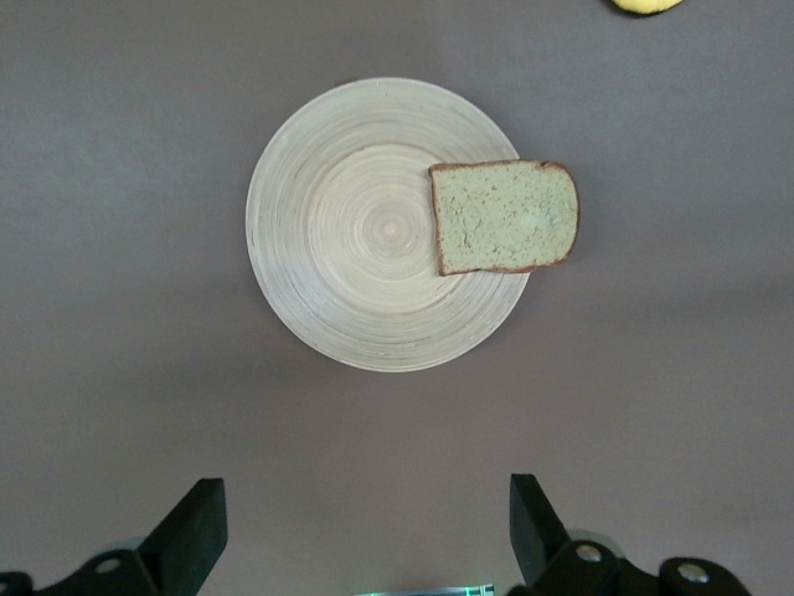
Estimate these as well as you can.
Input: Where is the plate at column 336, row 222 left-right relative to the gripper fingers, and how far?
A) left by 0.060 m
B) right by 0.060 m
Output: A
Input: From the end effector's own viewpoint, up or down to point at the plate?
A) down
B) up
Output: B
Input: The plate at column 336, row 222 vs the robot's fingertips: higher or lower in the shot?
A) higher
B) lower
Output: A
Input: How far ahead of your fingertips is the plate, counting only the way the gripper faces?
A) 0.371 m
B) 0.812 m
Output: A
